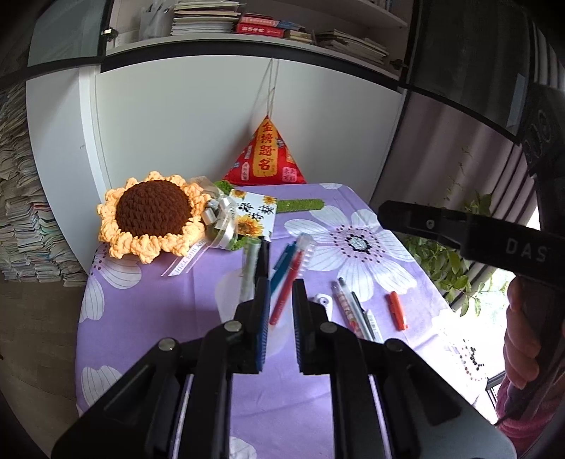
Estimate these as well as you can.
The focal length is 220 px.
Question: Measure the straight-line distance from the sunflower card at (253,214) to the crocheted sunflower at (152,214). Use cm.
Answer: 16.7 centimetres

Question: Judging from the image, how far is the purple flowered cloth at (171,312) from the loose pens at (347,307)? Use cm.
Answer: 23.3 centimetres

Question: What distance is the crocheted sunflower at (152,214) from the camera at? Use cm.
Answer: 27.1 centimetres

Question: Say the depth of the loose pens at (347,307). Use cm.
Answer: 27.3 centimetres

